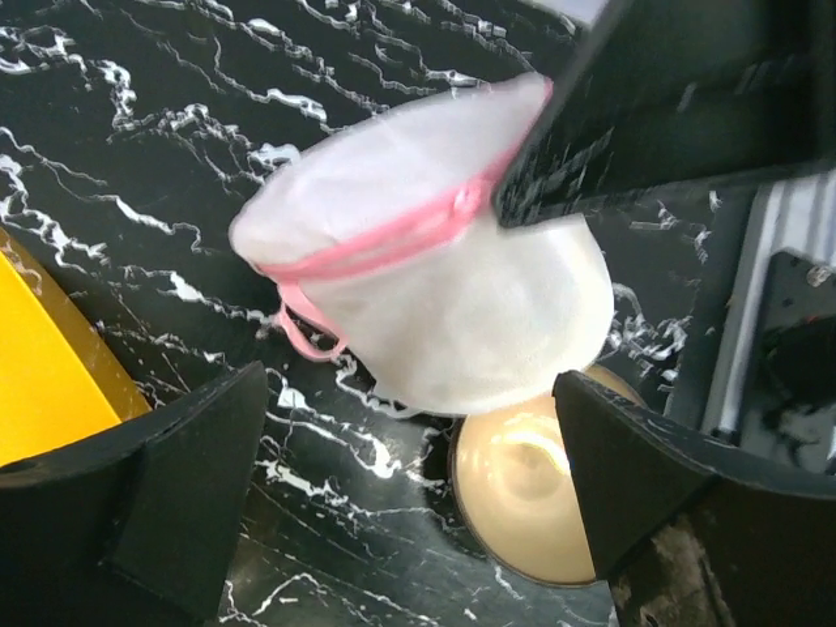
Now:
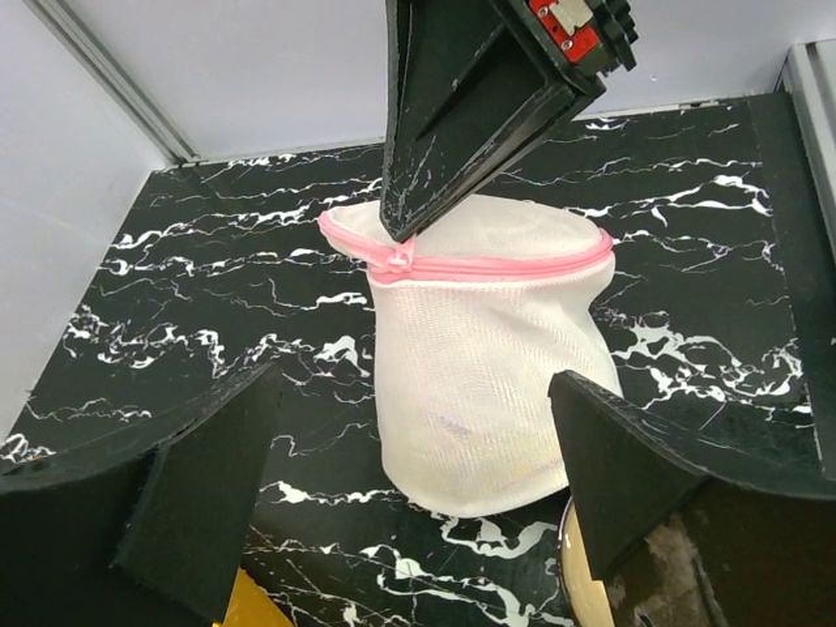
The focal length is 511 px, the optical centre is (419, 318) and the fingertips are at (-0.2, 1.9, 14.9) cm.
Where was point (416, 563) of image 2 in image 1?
[301, 396]
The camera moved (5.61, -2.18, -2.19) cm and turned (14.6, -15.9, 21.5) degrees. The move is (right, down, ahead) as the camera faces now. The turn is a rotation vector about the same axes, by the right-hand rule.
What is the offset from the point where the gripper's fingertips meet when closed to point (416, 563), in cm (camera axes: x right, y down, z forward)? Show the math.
In image 1: (301, 396)
Lens distortion: small
Corrected for the turn = (301, 396) rotated by (-14.6, 15.9, -21.5) degrees = (503, 547)
Disparity in x = 503 - 416 = 87 px
Pixels from centre = 503 - 419 = 84 px
Depth = (focal length · move right - pixels from centre · move ahead) / disparity = (511 · 5.61 - 84 · (-2.19)) / 87 = (2866.71 - (-183.96)) / 87 = 3050.67 / 87 = 35.1 cm
Right of the camera ≈ -0.3 cm
Down from the camera ≈ 17.0 cm
Offset = (right, down, depth) - fingertips = (-0.3, 17.0, 35.1) - (-0.2, 1.9, 14.9) = (-0.1, 15.1, 20.2) cm
Between the fingers? no
